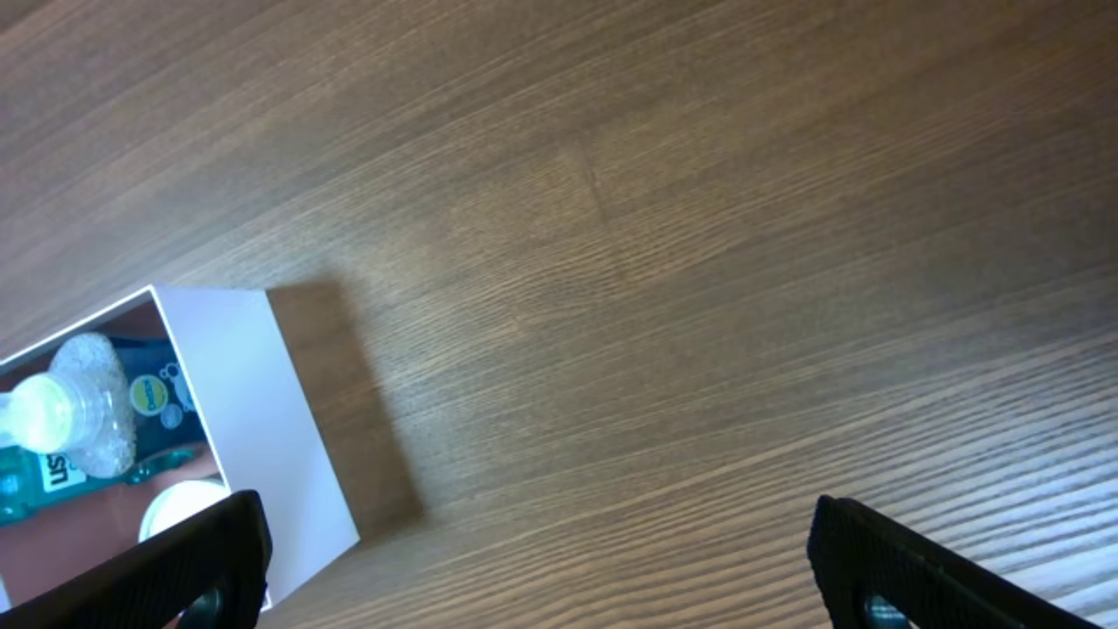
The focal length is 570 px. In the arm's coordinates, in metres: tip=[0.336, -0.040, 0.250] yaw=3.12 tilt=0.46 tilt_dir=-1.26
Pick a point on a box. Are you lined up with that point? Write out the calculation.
Box: at (219, 325)
Going straight down, the gripper lands at: (623, 370)
Gap right in the picture ≈ -0.245 m
Gap up in the picture ≈ 0.027 m
Picture right, in the arm's axes = (cos(yaw), sin(yaw)) = (cos(3.12), sin(3.12)) = (-1.000, 0.022)
Picture up, in the arm's axes = (-sin(yaw), cos(yaw)) = (-0.022, -1.000)
Move = gap right × picture right + gap up × picture up = -0.245 × (-1.000, 0.022) + 0.027 × (-0.022, -1.000) = (0.244, -0.032) m
New position = tip + move = (0.336, -0.040) + (0.244, -0.032) = (0.580, -0.072) m
Distance to move = √(0.244² + (-0.032)²) = 0.246 m
Lined up (within 0.02 m)? 0.246 ≥ 0.02, so no
